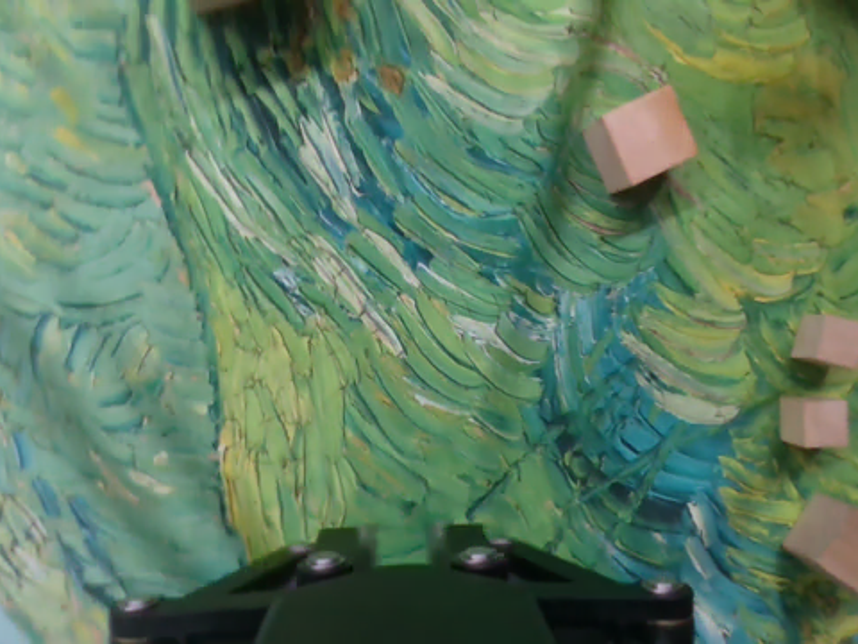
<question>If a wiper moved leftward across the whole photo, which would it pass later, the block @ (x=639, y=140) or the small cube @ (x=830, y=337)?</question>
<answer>The block</answer>
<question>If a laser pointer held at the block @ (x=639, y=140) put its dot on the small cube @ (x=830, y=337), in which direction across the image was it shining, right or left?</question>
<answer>Right</answer>
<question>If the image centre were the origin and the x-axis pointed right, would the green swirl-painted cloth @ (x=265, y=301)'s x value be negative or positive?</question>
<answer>Negative</answer>
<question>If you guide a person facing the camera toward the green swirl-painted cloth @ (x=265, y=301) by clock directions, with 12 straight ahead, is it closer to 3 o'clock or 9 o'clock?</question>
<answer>3 o'clock</answer>
